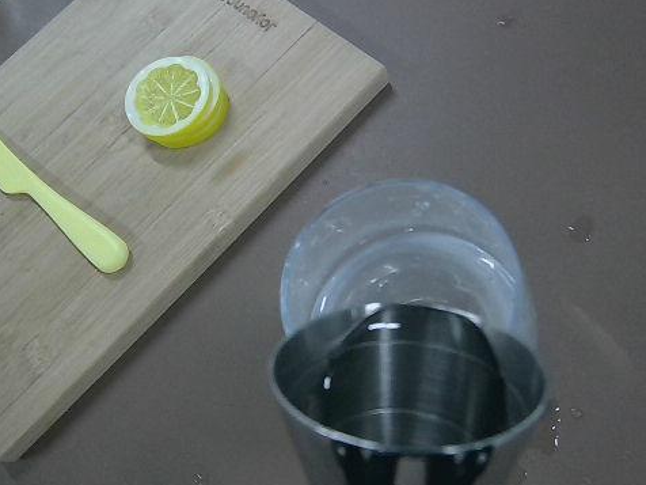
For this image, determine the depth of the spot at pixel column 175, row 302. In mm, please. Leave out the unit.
394
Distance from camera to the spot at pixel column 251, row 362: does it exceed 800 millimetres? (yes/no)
No
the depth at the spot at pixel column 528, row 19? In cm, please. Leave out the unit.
41.0
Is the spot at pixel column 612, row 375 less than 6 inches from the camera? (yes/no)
No
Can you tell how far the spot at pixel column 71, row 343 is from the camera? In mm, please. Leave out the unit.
381
